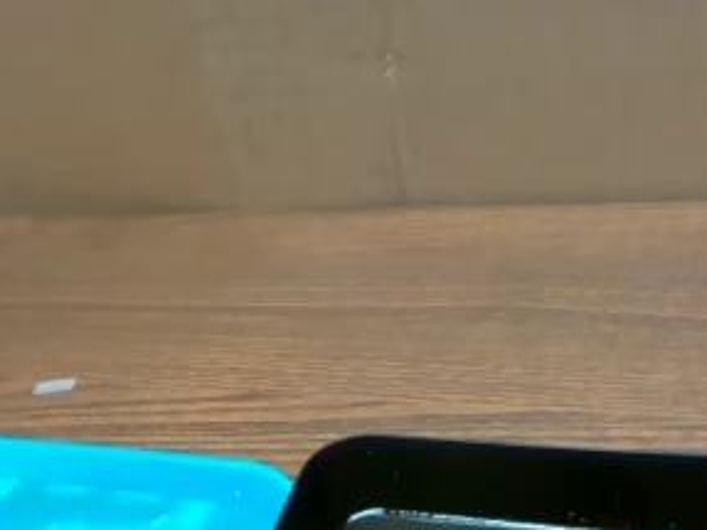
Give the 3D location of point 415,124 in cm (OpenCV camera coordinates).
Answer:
(4.8, -11.0, 62.5)

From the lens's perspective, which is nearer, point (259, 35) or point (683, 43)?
point (683, 43)

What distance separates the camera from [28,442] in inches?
16.51

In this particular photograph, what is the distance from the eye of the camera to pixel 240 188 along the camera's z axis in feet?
2.293

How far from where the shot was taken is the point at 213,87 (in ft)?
2.150

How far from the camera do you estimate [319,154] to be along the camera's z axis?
661 millimetres

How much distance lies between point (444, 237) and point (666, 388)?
23.1 centimetres

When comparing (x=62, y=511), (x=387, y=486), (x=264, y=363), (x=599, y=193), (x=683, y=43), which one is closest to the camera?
(x=387, y=486)

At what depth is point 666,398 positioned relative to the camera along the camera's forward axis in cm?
39.9

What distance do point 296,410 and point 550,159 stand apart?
29.9 centimetres

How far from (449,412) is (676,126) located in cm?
30.0

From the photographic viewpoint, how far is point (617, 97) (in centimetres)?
57.4

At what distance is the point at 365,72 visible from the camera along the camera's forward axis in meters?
0.614

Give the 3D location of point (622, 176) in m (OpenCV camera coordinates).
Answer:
(0.202, -0.067, 0.603)

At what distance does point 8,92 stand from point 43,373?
0.330 metres

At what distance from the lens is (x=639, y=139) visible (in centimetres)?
58.6

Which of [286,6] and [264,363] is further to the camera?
[286,6]

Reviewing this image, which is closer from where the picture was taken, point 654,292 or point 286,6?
point 654,292

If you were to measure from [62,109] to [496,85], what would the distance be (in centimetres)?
38.7

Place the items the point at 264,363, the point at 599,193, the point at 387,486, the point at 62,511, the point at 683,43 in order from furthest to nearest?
the point at 599,193, the point at 683,43, the point at 264,363, the point at 62,511, the point at 387,486

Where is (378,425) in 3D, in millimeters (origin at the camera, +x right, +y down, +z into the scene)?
(12, 82, 413)

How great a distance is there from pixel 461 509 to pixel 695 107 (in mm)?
368

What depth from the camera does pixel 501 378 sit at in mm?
433
